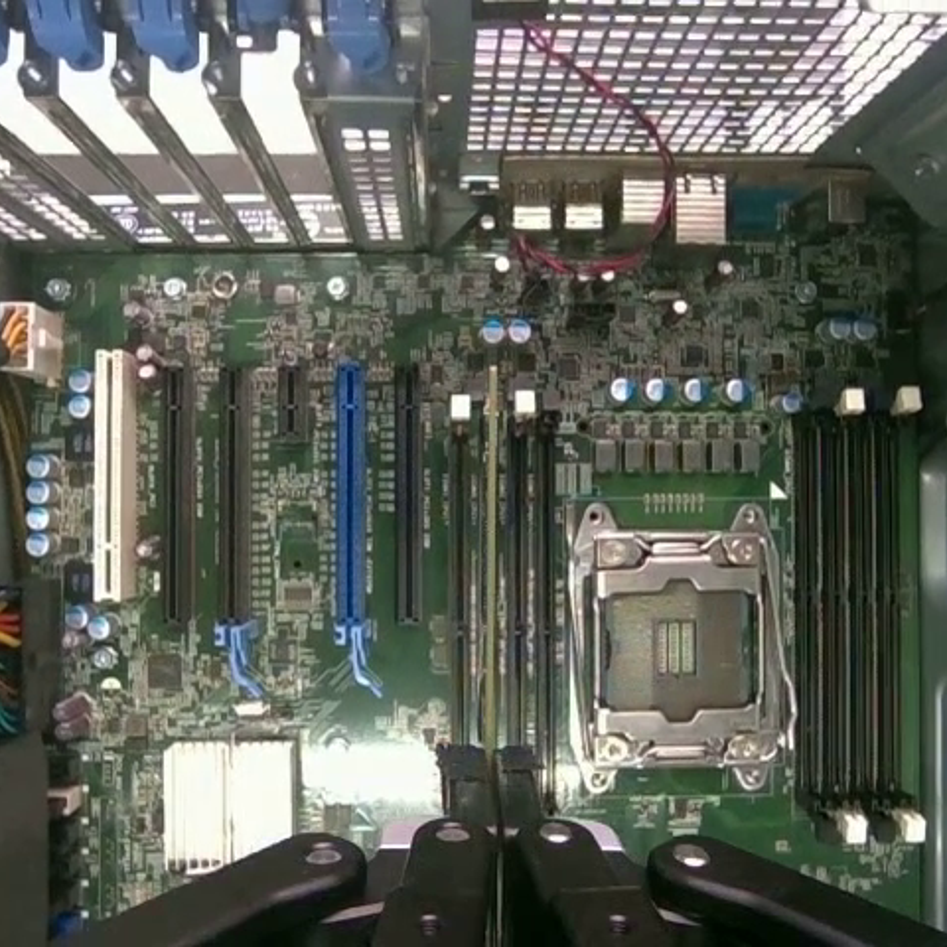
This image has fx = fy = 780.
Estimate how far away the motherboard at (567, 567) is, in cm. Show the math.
Real size ≈ 30.6 cm
Endpoints: (64, 578), (914, 561)
Size in pixels = √((914 − 64)² + (578 − 561)²) = 850 px
Distance = focal length × real size / size in pixels = 780 × 30.6 / 850 = 28.1 cm
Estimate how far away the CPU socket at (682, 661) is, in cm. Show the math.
Real size ≈ 8.3 cm
Endpoints: (681, 532), (684, 765)
Size in pixels = √((684 − 681)² + (765 − 532)²) = 233 px
Distance = focal length × real size / size in pixels = 780 × 8.3 / 233 = 27.8 cm
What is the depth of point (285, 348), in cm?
28.0
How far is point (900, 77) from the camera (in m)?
0.20
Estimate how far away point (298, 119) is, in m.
0.18
